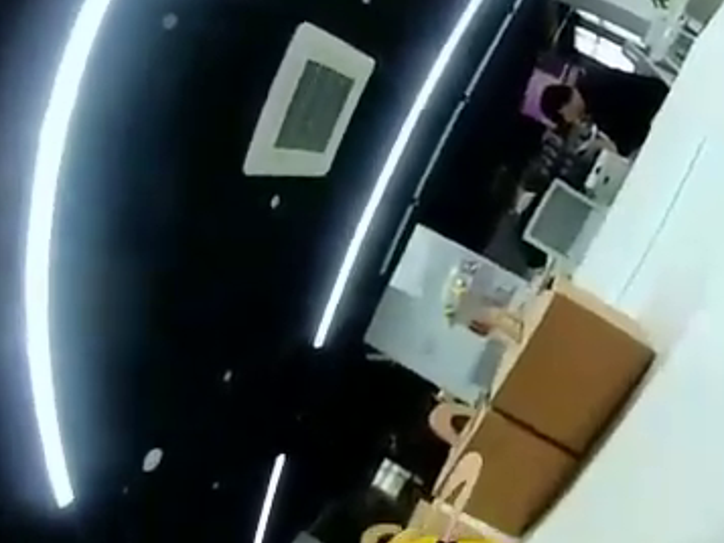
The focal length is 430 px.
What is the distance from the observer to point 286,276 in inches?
135.75

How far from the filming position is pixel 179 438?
3017 millimetres

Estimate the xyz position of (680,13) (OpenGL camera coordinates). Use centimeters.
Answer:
(226.2, 219.5, -219.5)

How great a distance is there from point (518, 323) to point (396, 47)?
321.5 cm

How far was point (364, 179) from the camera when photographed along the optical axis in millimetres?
3744

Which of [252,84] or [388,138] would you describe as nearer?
[252,84]

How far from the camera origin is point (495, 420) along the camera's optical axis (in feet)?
0.915

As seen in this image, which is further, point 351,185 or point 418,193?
point 418,193

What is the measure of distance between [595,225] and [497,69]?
356.8cm

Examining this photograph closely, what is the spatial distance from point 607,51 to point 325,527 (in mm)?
7193

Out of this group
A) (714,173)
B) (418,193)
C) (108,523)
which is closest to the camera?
(714,173)

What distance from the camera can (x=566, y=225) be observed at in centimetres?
236.4

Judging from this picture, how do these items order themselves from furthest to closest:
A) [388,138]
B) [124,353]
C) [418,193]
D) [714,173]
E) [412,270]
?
[418,193], [412,270], [388,138], [124,353], [714,173]

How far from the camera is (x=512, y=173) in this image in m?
4.983

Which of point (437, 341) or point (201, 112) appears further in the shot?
point (437, 341)

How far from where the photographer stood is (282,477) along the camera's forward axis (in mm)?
4808

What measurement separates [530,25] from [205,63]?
4.812m

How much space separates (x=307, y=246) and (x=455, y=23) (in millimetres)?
2429

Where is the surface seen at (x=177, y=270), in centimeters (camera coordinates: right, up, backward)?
(-109.2, 4.0, -236.5)

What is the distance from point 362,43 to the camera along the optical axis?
8.735 ft

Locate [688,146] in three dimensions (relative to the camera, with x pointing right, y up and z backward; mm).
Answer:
(385, 175, -399)

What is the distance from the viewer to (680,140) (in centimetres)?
45.4

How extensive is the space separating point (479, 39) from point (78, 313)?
15.124 feet
